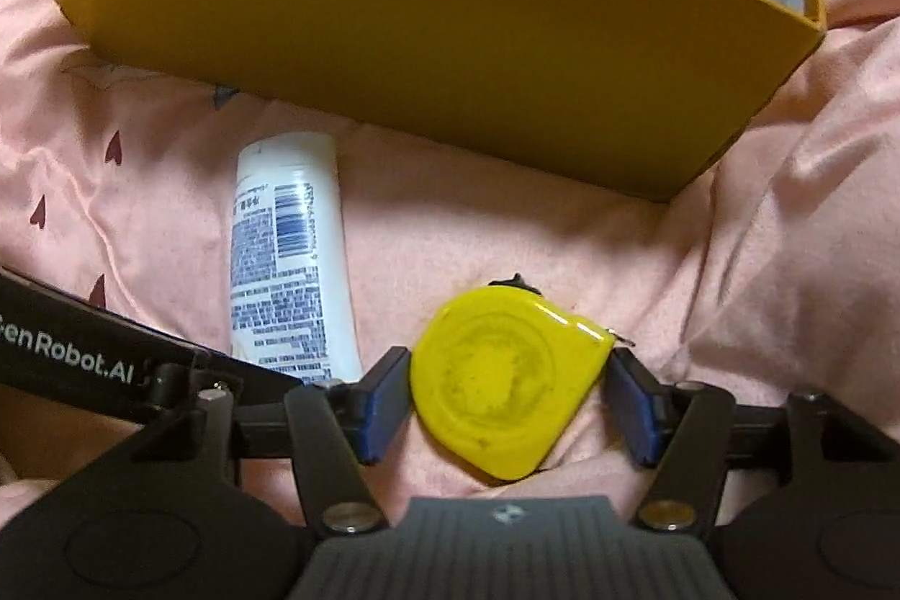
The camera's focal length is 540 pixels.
- If I'm looking through this camera, how far away is the yellow tape measure in inches? Format: JSON
- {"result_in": 5}
- Range to the white tube in inches? Format: JSON
- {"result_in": 7}
